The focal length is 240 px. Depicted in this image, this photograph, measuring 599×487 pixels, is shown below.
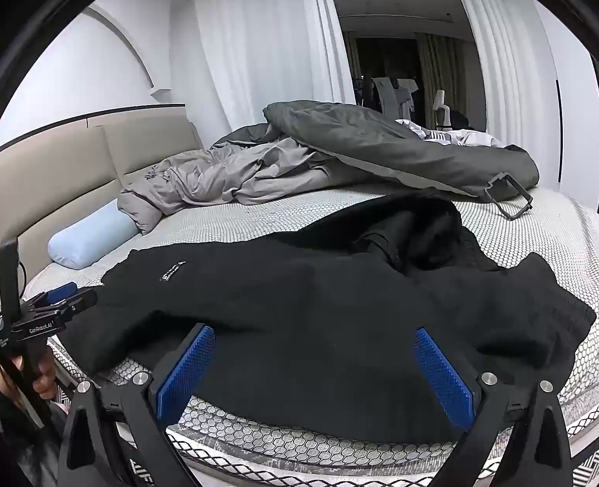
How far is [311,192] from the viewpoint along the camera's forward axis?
28.71 inches

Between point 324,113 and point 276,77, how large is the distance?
0.942 metres

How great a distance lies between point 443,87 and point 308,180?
3131 millimetres

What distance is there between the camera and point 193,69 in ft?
4.478

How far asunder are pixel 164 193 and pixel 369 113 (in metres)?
0.836

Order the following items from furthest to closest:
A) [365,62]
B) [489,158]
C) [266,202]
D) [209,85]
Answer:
[365,62] > [209,85] > [266,202] > [489,158]

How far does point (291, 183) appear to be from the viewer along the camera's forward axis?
2.380 ft

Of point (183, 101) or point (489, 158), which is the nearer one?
point (489, 158)

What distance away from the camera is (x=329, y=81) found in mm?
1291

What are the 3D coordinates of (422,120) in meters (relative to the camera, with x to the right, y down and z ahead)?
(1.627, -1.681, 2.593)

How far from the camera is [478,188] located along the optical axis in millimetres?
467

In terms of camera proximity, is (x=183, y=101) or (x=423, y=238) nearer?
(x=423, y=238)

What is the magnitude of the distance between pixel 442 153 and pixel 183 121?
68.97 inches

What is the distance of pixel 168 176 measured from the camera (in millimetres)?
846

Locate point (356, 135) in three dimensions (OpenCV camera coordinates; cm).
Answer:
(15.3, -30.0, 60.0)

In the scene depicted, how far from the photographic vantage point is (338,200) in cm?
62.2

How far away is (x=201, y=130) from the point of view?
168.2 centimetres

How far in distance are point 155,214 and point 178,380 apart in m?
0.919

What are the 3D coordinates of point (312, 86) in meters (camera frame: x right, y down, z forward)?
(0.077, -1.048, 1.346)

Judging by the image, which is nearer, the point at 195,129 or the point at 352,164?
the point at 352,164

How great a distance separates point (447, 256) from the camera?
261 mm

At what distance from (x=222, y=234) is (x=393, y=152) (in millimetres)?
475

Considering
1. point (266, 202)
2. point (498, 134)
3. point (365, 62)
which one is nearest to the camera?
point (266, 202)
